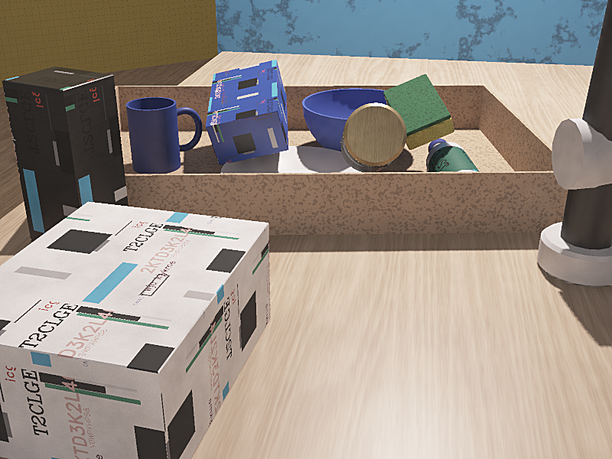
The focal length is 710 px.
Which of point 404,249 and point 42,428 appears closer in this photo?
point 42,428

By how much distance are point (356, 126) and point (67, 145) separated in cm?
33.3

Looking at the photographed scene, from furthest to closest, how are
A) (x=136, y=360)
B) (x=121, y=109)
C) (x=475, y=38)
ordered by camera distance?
1. (x=475, y=38)
2. (x=121, y=109)
3. (x=136, y=360)

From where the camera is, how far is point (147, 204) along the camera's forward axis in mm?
798

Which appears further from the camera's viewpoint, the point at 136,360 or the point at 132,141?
the point at 132,141

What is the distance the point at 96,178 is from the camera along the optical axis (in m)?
0.68

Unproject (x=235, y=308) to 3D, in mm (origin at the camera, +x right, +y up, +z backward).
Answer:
(-55, -62, -554)

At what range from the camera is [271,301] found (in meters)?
0.69

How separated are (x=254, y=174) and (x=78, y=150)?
206 mm

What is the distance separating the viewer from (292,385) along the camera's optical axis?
570 millimetres

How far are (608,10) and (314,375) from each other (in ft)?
1.35

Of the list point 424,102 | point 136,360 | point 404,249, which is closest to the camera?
point 136,360

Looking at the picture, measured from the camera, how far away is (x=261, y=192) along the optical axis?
796 millimetres

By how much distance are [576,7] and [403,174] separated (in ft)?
3.37

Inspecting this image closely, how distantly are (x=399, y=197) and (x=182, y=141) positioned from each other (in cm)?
44.5

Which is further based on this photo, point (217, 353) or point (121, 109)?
point (121, 109)

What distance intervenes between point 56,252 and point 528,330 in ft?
1.36

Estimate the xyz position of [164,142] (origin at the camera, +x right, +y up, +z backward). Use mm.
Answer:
(-194, 119, -968)

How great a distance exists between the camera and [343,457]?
0.50 metres

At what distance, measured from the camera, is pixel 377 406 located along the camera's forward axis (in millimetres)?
547

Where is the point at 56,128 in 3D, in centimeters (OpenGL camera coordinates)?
(-22.5, 9.2, -63.9)

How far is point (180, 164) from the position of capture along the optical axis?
1.01m

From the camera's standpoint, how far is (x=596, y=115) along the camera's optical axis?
0.66 m
